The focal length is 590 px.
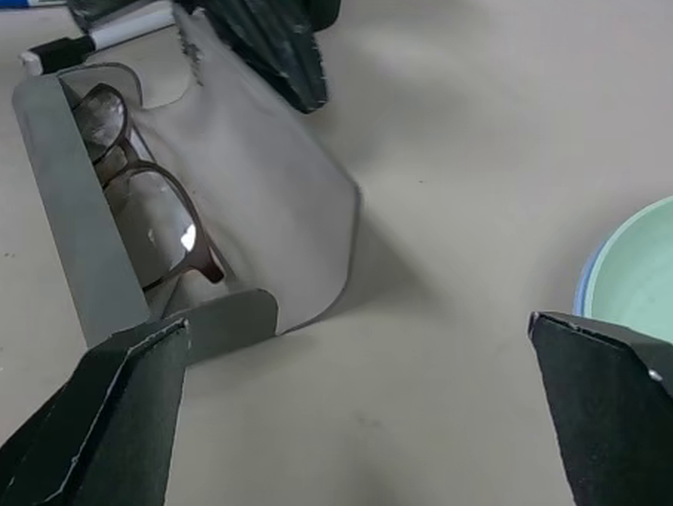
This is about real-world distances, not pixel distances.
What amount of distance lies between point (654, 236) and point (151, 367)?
19.4cm

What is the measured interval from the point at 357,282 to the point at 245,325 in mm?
50

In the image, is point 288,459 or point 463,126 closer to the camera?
point 288,459

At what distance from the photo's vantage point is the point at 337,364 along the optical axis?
19.2 cm

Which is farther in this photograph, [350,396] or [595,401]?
[350,396]

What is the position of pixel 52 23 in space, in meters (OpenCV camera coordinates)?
(-0.165, -0.134, 0.331)

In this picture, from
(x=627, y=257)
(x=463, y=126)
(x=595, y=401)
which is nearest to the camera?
(x=595, y=401)

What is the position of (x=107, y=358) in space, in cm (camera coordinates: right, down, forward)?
(-3.0, 1.4, 7.5)

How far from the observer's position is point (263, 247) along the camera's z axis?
8.77 inches

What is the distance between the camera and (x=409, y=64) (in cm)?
33.0

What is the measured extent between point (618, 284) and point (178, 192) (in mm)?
159

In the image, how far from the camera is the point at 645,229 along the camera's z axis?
0.692 feet

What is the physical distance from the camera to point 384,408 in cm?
18.4

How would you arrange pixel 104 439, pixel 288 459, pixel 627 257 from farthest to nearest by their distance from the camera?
1. pixel 627 257
2. pixel 288 459
3. pixel 104 439

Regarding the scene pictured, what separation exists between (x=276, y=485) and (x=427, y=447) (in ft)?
0.154

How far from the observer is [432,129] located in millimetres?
286

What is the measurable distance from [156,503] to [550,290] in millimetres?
179

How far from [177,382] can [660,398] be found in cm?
7.0

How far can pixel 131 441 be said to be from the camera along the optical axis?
0.234 ft

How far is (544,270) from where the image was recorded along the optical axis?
230mm

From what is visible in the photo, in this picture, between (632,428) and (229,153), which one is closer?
(632,428)

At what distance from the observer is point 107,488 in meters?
0.064

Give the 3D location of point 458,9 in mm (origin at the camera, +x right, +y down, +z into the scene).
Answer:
(77, -155, 384)
